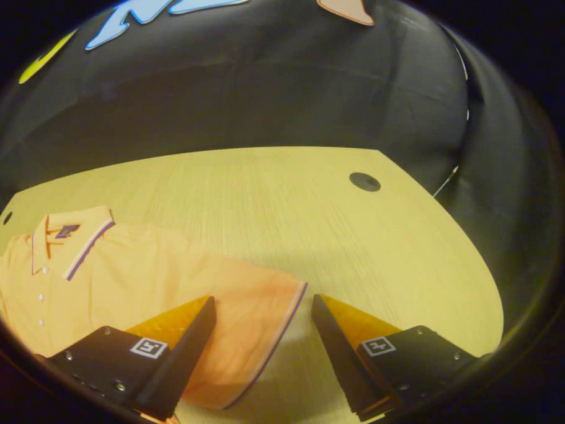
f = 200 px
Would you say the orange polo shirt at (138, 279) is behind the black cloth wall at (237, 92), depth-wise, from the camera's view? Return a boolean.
false
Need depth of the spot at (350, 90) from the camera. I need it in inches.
roughly 11.8 inches
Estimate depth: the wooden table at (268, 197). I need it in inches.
roughly 8.9 inches
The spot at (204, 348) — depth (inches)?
roughly 3.8 inches
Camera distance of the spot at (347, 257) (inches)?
roughly 6.7 inches
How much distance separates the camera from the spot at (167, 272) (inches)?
roughly 5.4 inches
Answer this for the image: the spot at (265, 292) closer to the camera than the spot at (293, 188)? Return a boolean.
true
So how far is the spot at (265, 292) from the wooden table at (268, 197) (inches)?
roughly 4.9 inches
